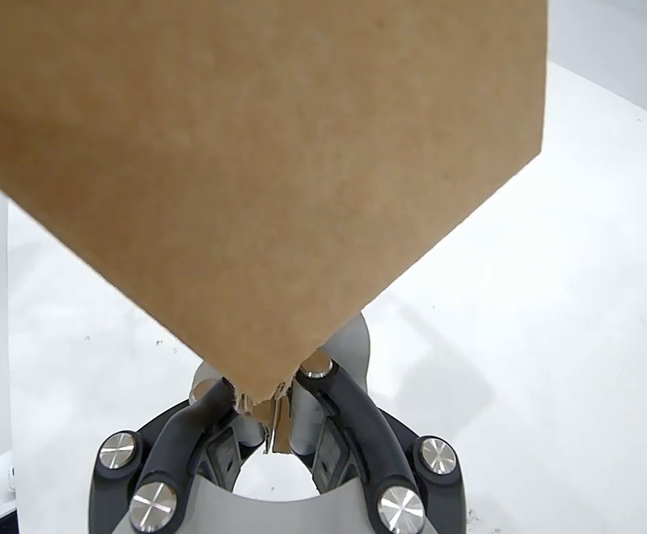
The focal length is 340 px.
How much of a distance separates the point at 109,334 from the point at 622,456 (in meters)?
0.361

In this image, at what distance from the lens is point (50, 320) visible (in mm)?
292

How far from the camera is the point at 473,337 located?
22.3 centimetres

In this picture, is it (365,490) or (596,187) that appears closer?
(365,490)

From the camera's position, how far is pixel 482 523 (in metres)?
0.173

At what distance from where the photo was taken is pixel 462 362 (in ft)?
0.709

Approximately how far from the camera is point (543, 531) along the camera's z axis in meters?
0.167

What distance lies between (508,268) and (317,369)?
205 mm

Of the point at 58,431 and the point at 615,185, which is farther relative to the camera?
the point at 615,185

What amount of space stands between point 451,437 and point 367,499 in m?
0.161

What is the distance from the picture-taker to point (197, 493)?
2.31 inches

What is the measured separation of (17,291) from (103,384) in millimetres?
172

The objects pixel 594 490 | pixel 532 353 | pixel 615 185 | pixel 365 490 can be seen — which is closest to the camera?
pixel 365 490

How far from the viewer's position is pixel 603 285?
0.225 meters

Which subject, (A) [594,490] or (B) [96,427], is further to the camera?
(B) [96,427]

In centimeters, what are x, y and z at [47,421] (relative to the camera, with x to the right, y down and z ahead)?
(-22.3, 12.5, 24.2)

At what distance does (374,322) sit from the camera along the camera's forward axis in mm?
239

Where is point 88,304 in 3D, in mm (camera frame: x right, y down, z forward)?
(-221, 36, 293)

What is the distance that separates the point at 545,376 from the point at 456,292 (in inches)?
2.81

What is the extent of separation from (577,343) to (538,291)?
0.038m

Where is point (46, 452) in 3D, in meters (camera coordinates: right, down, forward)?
(-0.213, 0.143, 0.229)

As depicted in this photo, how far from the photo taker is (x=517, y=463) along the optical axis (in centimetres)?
18.4

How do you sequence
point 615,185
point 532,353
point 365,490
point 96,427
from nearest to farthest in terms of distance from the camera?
point 365,490 < point 532,353 < point 96,427 < point 615,185
